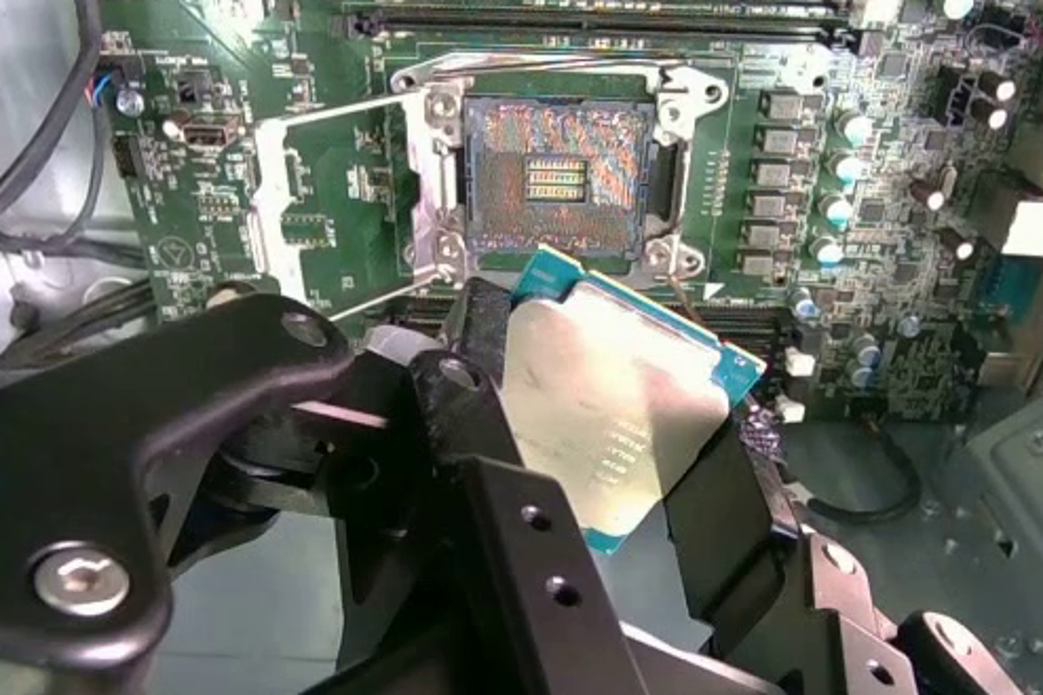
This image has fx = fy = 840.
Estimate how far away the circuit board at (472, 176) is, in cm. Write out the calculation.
True size ≈ 27.8 cm
Endpoints: (125, 176), (982, 176)
Size in pixels = 982 - 125 = 857 px
Distance = focal length × true size / size in pixels = 840 × 27.8 / 857 = 27.2 cm
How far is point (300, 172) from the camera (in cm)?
27.3
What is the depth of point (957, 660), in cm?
10.5
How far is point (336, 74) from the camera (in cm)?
25.5
